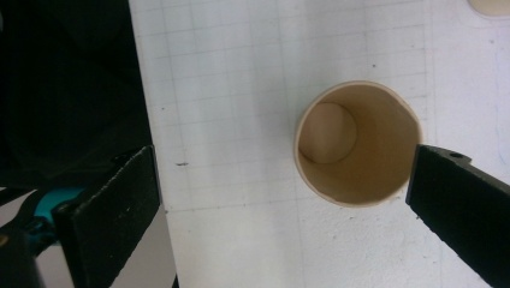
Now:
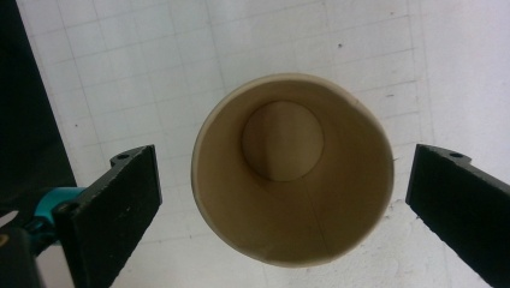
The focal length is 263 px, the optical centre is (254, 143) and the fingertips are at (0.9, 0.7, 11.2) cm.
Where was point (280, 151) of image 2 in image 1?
[323, 140]
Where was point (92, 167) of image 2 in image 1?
[170, 143]
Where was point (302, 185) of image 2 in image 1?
[339, 166]
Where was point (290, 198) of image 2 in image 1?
[334, 173]
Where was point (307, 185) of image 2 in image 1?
[343, 166]
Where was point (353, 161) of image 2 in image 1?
[386, 146]
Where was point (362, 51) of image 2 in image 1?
[390, 71]
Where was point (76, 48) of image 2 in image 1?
[172, 49]
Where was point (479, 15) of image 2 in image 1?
[472, 53]
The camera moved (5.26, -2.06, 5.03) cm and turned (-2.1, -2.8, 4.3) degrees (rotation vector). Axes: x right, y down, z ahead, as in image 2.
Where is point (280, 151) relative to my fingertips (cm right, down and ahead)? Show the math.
In image 1: (323, 140)
Lens distortion: small
Corrected for the turn = (323, 140) rotated by (2.1, 2.8, -4.3) degrees = (336, 125)
Shift in x = 336 - 280 = 56 px
Pixels from centre = 336 - 254 = 82 px
Depth = (focal length · move right - pixels from centre · move ahead) / shift = (263 · 5.26 - 82 · 5.03) / 56 = (1383.38 - 412.46) / 56 = 970.92 / 56 = 17.3 cm
Right of the camera = (x - centre x) · depth / focal length = (280 - 254) · 17.3 / 263 = 1.7 cm
Down from the camera = (y - centre y) · depth / focal length = (151 - 143) · 17.3 / 263 = 0.5 cm
From the fingertips = (right, down, depth) - fingertips = (1.7, 0.5, 17.3) - (0.9, 0.7, 11.2) = (0.8, -0.2, 6.1) cm
If I closed now, would that point be between the fingertips? no
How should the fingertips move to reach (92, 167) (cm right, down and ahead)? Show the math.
In image 1: (170, 143)
Lens distortion: small
Corrected for the turn = (170, 143) rotated by (2.1, 2.8, -4.3) degrees = (184, 139)
Shift in x = 184 - 92 = 92 px
Pixels from centre = 184 - 254 = -70 px
Depth = (focal length · move right - pixels from centre · move ahead) / shift = (263 · 5.26 - (-70) · 5.03) / 92 = (1383.38 - (-352.1)) / 92 = 1735.48 / 92 = 18.9 cm
Right of the camera ≈ -11.9 cm
Down from the camera ≈ 1.7 cm
From the fingertips = (right, down, depth) - fingertips = (-11.9, 1.7, 18.9) - (0.9, 0.7, 11.2) = (-12.8, 1.0, 7.7) cm
If I closed now, would that point be between the fingertips? no
